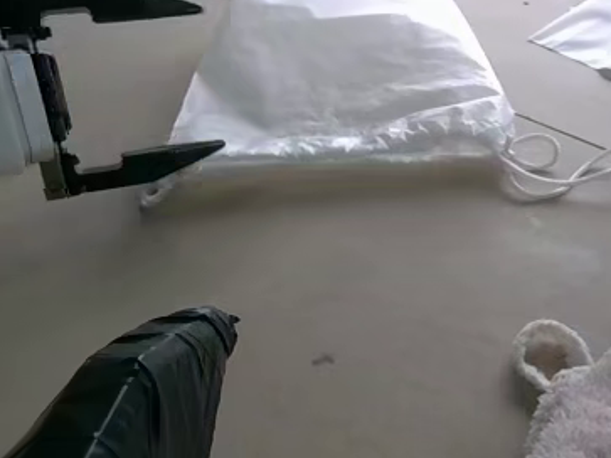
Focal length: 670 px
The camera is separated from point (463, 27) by 42.0 cm.
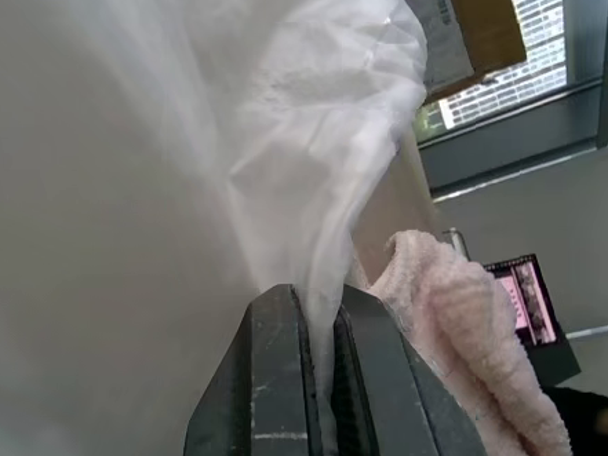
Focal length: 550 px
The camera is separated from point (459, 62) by 53.9 cm.
